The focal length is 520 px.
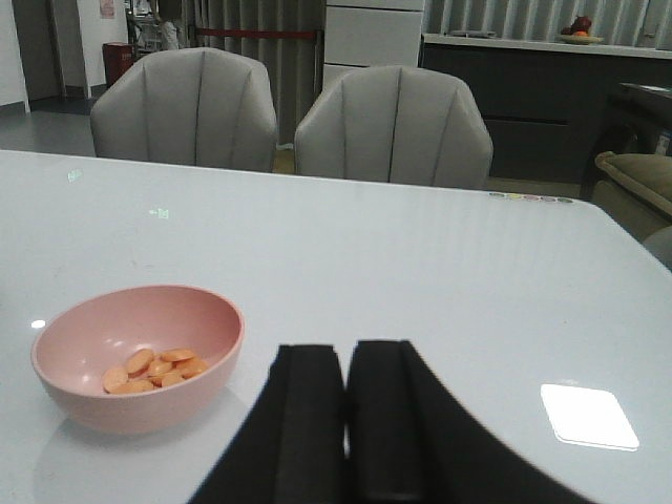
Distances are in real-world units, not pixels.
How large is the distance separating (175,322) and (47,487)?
14.4cm

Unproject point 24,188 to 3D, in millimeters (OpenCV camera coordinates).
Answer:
(-463, -78, 785)

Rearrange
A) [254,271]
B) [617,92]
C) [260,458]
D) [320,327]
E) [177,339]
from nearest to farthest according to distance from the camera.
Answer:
[260,458]
[177,339]
[320,327]
[254,271]
[617,92]

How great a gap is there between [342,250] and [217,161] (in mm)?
874

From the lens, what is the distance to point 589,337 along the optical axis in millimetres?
504

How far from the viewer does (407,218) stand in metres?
0.777

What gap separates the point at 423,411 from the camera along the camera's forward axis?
85mm

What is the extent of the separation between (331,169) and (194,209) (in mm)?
618

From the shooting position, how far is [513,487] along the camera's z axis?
6.7cm

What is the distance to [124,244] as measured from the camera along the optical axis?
2.055 feet

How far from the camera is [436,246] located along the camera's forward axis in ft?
2.248

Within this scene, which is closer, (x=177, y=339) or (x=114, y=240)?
(x=177, y=339)

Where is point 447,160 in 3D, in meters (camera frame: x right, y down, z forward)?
(0.286, -0.198, 1.283)

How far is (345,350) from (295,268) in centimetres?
16.6

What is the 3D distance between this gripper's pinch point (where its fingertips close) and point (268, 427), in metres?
0.037

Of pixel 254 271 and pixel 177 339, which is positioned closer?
pixel 177 339

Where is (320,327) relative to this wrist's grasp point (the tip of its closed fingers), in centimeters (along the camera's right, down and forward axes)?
(-1.4, 5.0, 36.8)

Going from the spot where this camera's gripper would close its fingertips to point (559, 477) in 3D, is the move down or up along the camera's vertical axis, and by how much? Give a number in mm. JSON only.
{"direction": "down", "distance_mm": 123}

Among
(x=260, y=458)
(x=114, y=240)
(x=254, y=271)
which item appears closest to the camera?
(x=260, y=458)

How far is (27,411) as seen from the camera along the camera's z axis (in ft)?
1.188

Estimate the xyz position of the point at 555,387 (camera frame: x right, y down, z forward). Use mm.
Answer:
(183, 121, 427)

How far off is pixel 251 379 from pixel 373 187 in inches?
22.20

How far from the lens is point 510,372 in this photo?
44.2 cm

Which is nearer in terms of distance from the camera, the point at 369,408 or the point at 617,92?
the point at 369,408

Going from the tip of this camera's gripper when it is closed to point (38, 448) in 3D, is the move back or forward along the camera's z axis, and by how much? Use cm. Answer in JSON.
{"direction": "forward", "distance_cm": 21.6}

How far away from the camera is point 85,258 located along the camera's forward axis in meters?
0.583

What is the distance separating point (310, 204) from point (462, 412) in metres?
0.730
